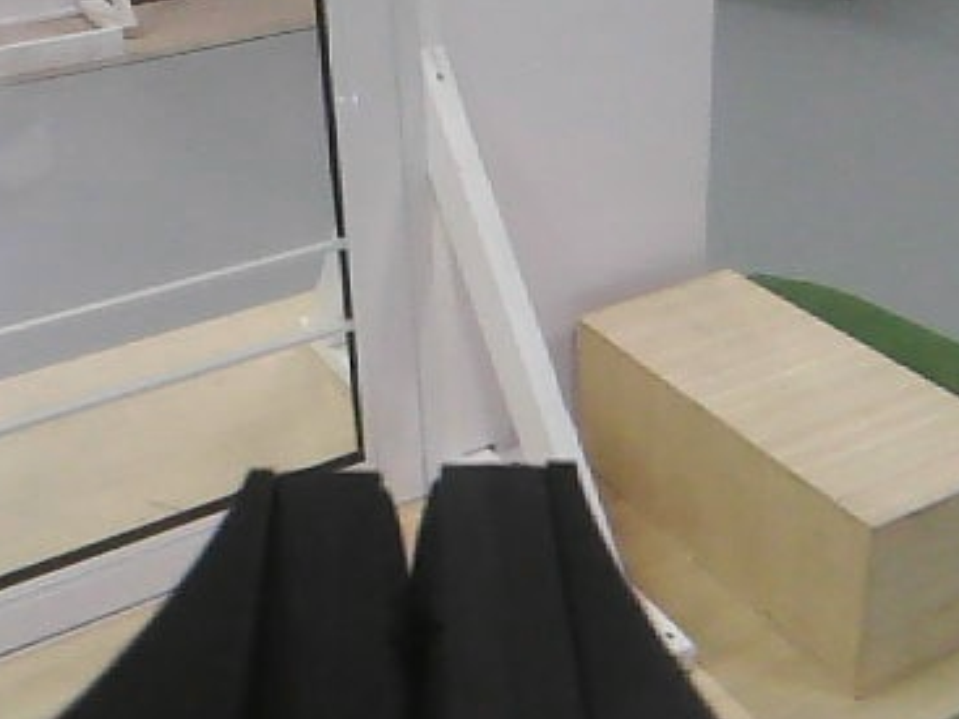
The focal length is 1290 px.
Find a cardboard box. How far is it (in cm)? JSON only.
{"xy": [829, 482], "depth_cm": 125.0}
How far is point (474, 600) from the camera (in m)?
0.097
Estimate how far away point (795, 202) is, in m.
2.428
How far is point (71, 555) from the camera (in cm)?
142.2
